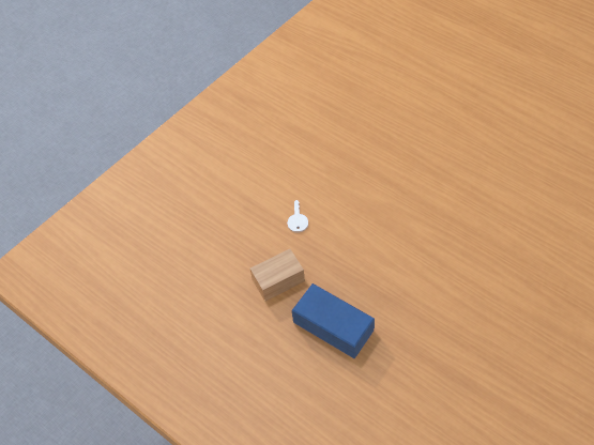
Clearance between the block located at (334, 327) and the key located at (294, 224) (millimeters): 89 mm
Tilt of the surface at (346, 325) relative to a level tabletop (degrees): 0 degrees
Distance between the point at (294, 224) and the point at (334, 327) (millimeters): 162 mm
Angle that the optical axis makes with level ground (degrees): 55 degrees
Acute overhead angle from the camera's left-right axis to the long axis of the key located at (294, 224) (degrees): 68 degrees
